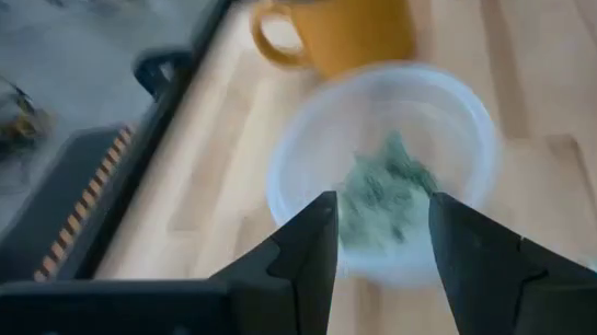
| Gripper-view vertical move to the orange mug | up |
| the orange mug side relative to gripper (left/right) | left |
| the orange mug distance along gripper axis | 7.0 in |
